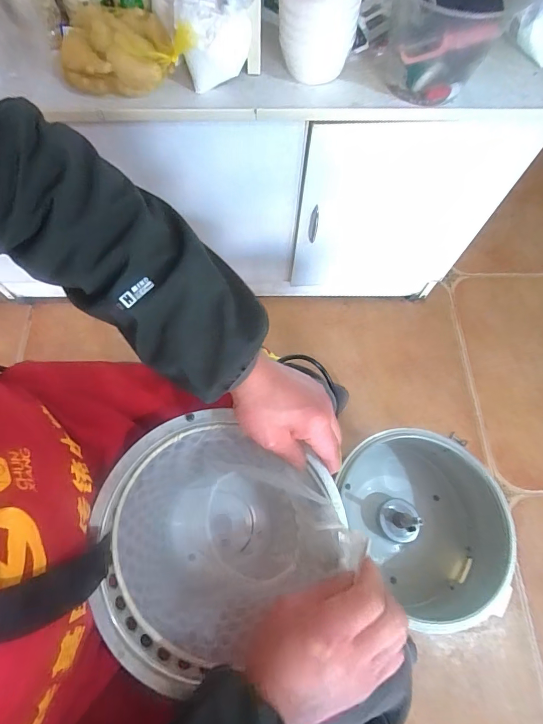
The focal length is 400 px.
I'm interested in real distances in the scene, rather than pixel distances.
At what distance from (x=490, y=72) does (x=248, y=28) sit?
368 millimetres

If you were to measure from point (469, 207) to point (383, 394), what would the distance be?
0.505 meters

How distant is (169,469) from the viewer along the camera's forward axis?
424mm

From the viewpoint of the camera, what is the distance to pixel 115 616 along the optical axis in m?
0.358

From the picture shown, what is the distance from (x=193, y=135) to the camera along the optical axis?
0.602 m

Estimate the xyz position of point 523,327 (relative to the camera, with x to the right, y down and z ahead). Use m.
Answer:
(0.724, -0.103, 1.186)

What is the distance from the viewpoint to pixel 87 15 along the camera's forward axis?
1.740 feet

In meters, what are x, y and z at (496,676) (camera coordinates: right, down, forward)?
(0.460, 0.638, 0.903)

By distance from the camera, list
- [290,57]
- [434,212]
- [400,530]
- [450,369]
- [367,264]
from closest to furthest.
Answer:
[290,57], [400,530], [434,212], [367,264], [450,369]

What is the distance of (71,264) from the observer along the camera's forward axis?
294 millimetres

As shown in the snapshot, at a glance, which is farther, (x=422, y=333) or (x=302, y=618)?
(x=422, y=333)

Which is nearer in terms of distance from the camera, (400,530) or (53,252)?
(53,252)

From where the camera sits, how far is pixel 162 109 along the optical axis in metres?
0.545

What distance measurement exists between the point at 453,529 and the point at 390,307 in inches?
24.83

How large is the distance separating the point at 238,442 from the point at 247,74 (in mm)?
535

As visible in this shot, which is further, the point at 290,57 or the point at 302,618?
the point at 290,57

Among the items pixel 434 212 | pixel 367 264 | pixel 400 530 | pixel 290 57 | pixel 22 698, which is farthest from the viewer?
pixel 367 264

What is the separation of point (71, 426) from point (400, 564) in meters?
0.582

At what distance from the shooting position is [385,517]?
2.196 feet

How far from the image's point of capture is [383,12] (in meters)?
0.570

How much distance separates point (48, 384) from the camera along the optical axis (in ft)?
1.348

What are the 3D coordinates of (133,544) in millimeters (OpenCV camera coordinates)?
(-132, 172, 397)

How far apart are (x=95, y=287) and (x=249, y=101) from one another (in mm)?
436
